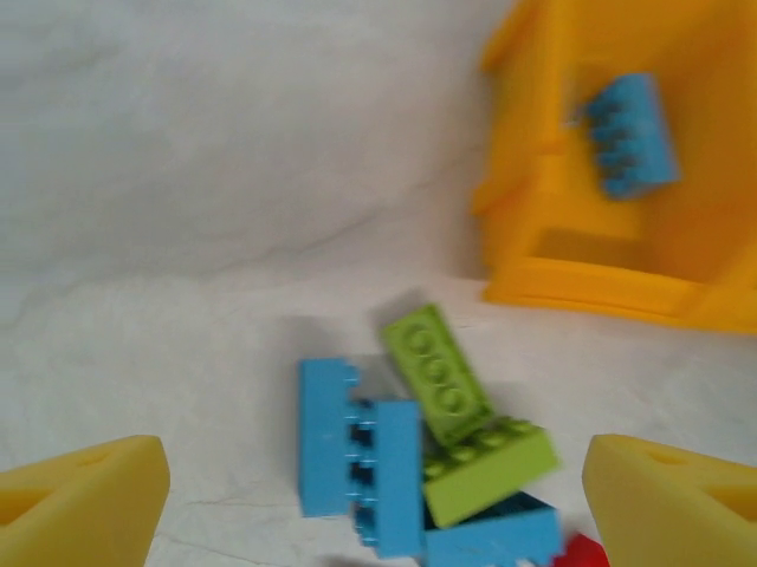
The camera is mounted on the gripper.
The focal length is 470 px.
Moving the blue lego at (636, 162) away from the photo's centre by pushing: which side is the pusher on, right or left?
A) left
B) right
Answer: A)
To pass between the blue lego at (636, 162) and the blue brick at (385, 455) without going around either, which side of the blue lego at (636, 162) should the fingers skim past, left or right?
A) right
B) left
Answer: B)
